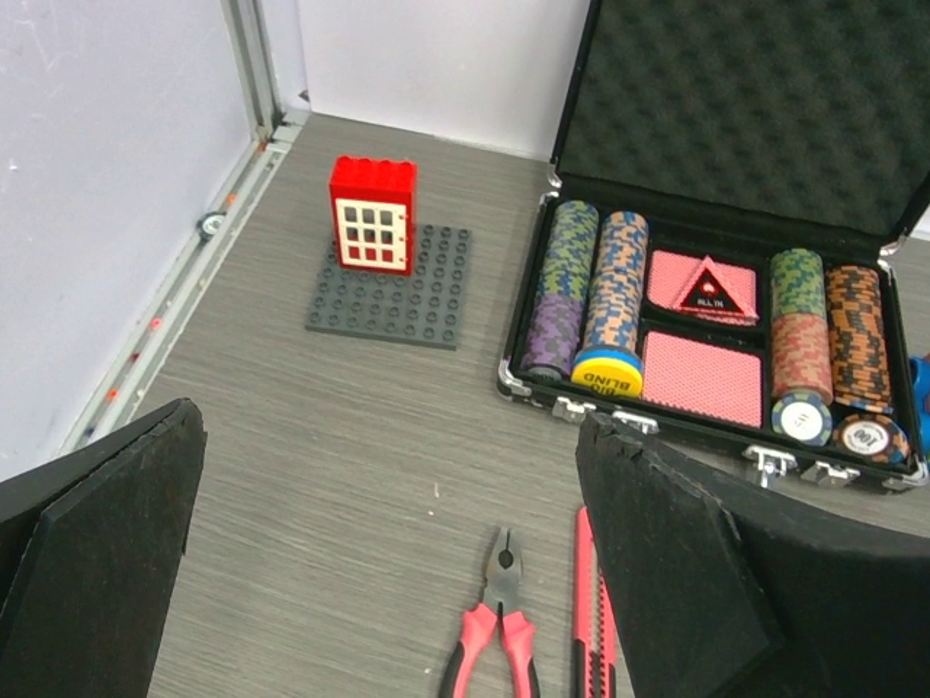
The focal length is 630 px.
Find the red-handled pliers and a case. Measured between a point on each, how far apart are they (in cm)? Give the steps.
Red-handled pliers: at (499, 610), depth ≈ 40.3 cm
Case: at (772, 122), depth ≈ 50.1 cm
Gap across the image ≈ 42.2 cm
Depth gap = 50.1 - 40.3 = 9.8 cm
Distance = sqrt(gap across the image^2 + depth gap^2) = sqrt(42.2^2 + 9.8^2) = 43.3 cm
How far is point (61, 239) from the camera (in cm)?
46.5
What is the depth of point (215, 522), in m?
0.45
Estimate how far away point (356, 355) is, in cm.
51.8
